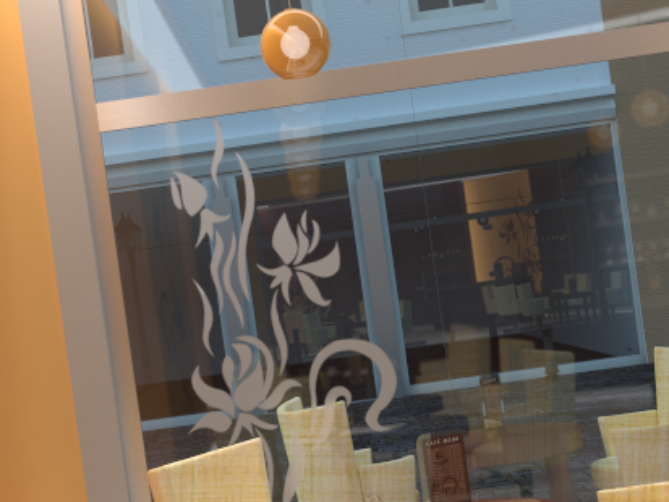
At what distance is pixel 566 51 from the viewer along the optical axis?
23.3 ft

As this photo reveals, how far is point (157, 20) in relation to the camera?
23.2 feet

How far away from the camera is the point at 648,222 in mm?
7102

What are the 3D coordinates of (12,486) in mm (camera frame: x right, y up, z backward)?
(-1223, -894, -5368)

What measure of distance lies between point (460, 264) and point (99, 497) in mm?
2106

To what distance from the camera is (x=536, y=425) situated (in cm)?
707

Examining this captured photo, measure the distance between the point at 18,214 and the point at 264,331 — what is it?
1427 millimetres

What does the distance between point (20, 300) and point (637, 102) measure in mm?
3147

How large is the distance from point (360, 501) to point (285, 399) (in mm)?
623

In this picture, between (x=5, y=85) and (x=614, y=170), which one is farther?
(x=614, y=170)

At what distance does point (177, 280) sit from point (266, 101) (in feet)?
3.23

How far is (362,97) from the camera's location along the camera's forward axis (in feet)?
23.3

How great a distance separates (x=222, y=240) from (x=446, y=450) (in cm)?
216

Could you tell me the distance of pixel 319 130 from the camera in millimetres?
7084

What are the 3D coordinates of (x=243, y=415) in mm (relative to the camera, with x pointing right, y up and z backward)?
(-448, -812, -7048)

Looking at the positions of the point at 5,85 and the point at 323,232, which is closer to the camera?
the point at 5,85

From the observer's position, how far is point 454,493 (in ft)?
17.4

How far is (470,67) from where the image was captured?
709 centimetres

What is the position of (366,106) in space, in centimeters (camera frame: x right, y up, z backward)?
(16, 71, -709)

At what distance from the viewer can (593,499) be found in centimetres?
706
